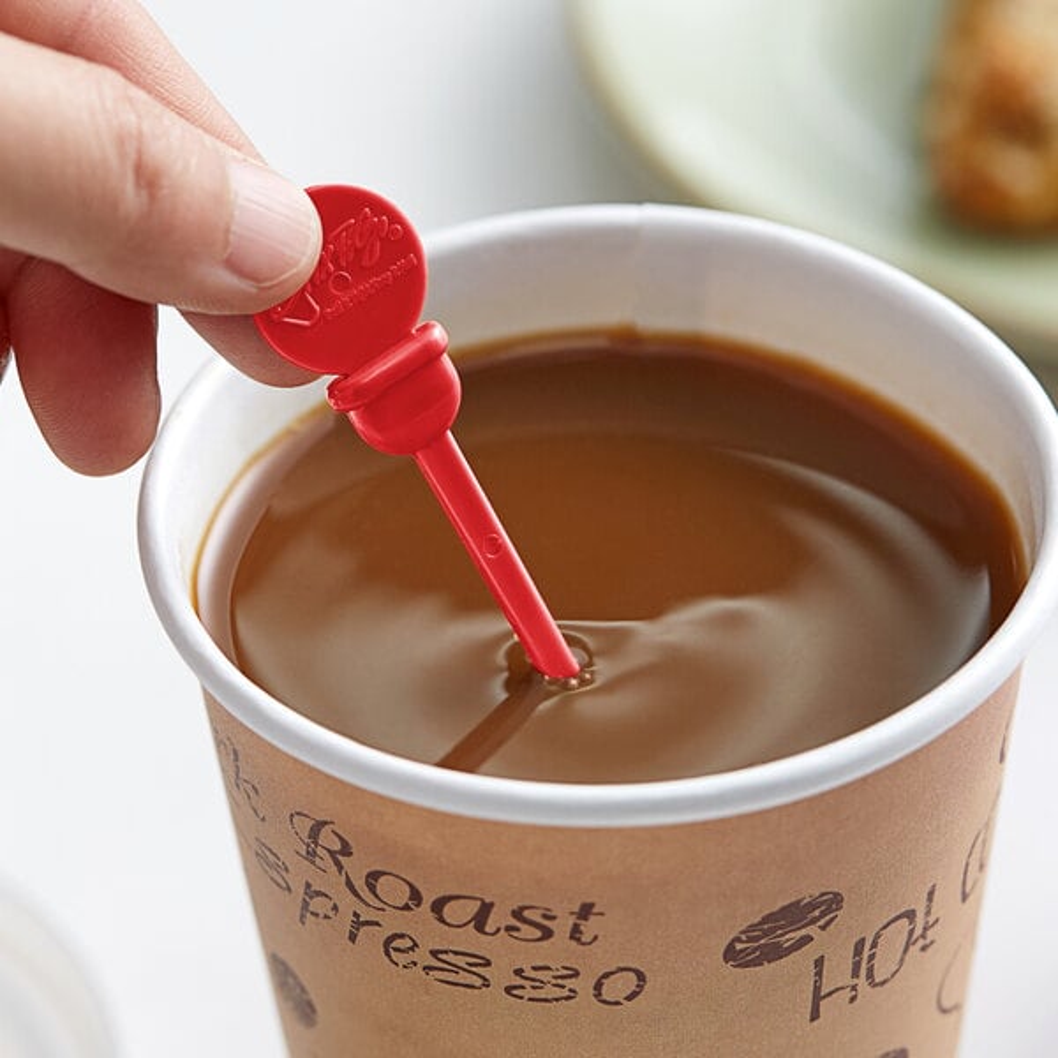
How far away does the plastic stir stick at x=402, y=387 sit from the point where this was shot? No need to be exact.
That's 0.29 m.
